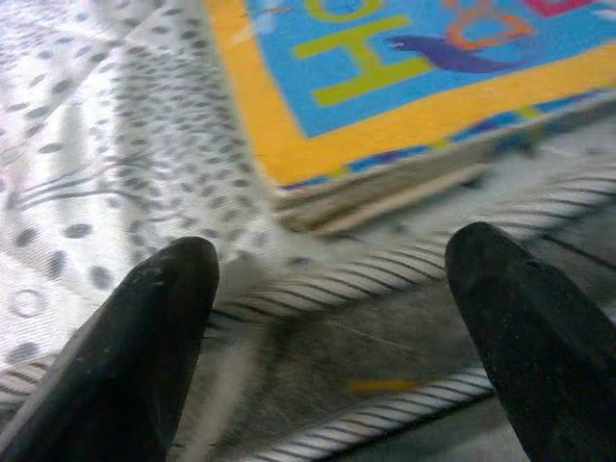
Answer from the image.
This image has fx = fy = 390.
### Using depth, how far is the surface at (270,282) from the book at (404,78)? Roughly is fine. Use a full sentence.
The vector from the surface at (270,282) to the book at (404,78) has a length of 8 centimetres.

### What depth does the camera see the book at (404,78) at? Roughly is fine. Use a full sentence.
Along the camera's viewing axis, the book at (404,78) is 12 centimetres out.

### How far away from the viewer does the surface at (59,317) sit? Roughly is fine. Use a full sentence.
The distance from the camera to the surface at (59,317) is 10 centimetres.

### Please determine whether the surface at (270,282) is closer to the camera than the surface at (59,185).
Yes

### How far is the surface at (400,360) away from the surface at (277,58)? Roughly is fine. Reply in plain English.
Straight-line distance, the surface at (400,360) to the surface at (277,58): 11 centimetres.

